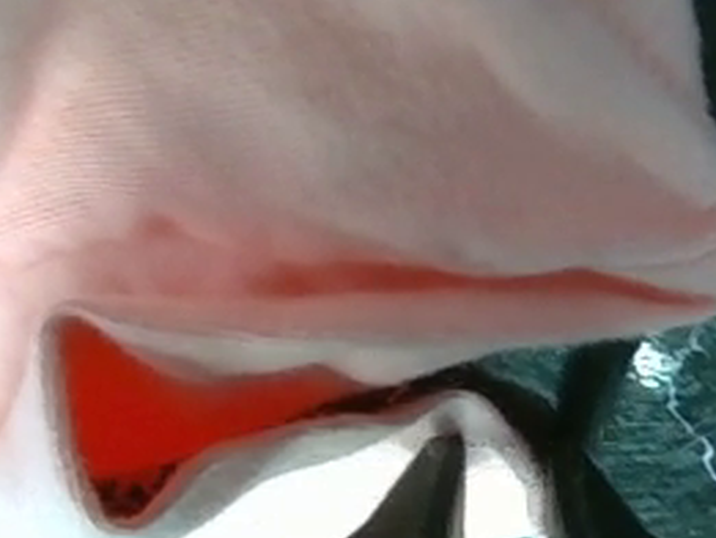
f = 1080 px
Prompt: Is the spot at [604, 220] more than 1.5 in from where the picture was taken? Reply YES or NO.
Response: YES.

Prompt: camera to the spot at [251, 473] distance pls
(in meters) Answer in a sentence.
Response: The spot at [251, 473] sits 0.130 m from the camera.

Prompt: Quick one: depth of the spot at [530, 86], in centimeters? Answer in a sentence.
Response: From where the picture was taken, the spot at [530, 86] is about 8.2 cm away.

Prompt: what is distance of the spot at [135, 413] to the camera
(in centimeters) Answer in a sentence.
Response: In camera coordinates, the spot at [135, 413] has a depth of 12.4 cm.

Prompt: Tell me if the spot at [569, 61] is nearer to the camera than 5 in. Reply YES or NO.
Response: YES.

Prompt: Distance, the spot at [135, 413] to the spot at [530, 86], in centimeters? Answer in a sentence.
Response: Going straight from the spot at [135, 413] to the spot at [530, 86] covers 6.4 cm.

